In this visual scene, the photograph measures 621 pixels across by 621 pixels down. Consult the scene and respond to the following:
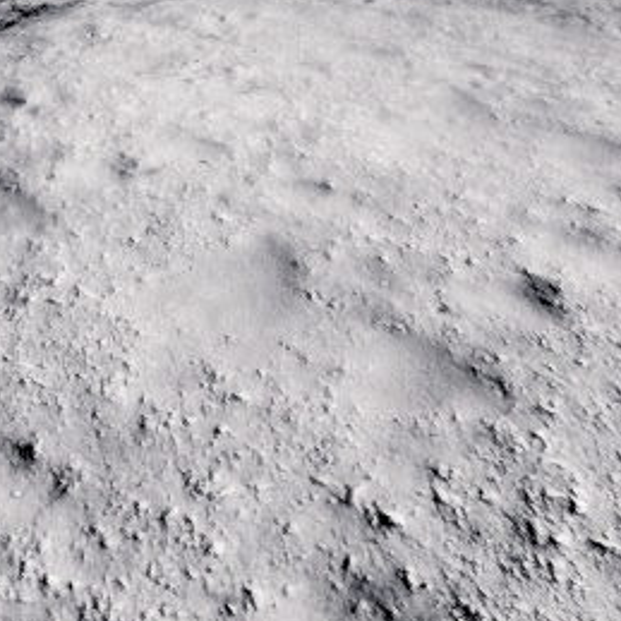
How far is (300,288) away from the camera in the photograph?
6.40 meters

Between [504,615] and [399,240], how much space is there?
3.59m

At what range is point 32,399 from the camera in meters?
5.23

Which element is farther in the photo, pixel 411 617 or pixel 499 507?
pixel 499 507

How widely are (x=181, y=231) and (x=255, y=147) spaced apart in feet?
5.87

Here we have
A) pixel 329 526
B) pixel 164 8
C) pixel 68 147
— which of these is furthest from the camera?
pixel 164 8

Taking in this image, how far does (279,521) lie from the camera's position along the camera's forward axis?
14.9 feet

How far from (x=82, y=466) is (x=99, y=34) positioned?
9422 millimetres

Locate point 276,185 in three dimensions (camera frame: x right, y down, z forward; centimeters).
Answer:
(-39, -121, 776)

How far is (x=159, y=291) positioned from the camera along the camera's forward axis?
20.7 feet

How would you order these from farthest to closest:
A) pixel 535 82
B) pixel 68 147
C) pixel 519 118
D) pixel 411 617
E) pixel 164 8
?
pixel 164 8, pixel 535 82, pixel 519 118, pixel 68 147, pixel 411 617

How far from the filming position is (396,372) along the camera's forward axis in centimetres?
563

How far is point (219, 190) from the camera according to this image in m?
7.66

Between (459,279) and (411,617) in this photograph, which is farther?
(459,279)

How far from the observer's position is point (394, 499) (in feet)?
15.4

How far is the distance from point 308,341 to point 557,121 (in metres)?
4.86

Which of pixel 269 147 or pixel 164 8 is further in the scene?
pixel 164 8

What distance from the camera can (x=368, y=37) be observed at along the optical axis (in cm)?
1225

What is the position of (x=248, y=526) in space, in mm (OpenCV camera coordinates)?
(-388, 1292, 4500)

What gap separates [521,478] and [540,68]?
287 inches

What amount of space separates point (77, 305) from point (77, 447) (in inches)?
61.6

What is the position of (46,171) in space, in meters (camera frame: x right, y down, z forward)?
(-2.82, -1.48, 7.90)

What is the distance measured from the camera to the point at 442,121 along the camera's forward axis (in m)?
9.19
